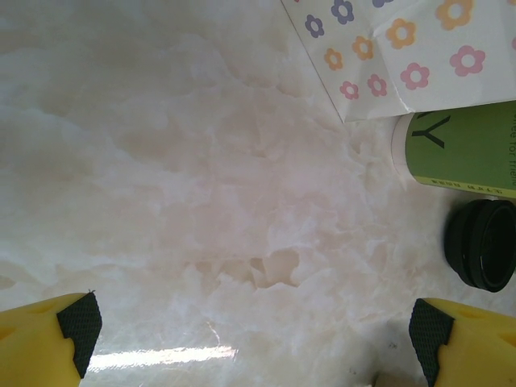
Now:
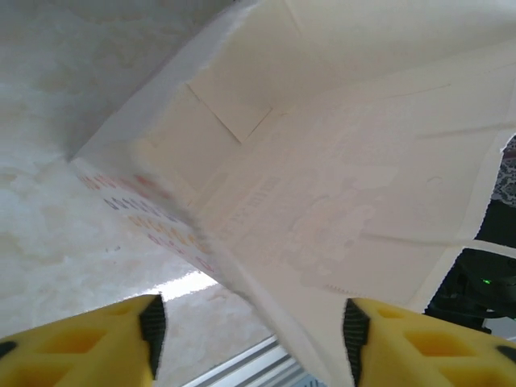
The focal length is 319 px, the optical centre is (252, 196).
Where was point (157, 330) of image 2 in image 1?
on the gripper
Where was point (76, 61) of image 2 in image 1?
[196, 125]
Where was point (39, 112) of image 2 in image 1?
[106, 185]
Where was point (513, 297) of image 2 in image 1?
moved
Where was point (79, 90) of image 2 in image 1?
[180, 168]
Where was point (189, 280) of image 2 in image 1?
out of view
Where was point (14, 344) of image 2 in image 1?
on the gripper
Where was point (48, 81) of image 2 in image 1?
[143, 140]
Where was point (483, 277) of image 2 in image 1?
moved
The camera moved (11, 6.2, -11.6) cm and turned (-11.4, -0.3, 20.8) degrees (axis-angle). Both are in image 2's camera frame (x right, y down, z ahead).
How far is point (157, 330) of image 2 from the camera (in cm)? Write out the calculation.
In image 1: it moves with the camera, so can't triangulate
Estimated depth ≈ 8.9 cm
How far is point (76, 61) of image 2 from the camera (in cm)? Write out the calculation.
In image 1: (196, 125)
Lens distortion: small
Corrected for the turn = (196, 125) rotated by (11.4, 0.3, -20.8) degrees = (160, 82)
Shift in x = 160 − 76 = 84 px
Pixels from centre = 160 − 252 = -92 px
Depth = (focal length × move right − pixels from centre × move ahead) ÷ shift = (319 × 11 − (-92) × (-11.6)) ÷ 84 = (3509 − 1067.2) ÷ 84 = 2441.8 ÷ 84 = 29.1 cm
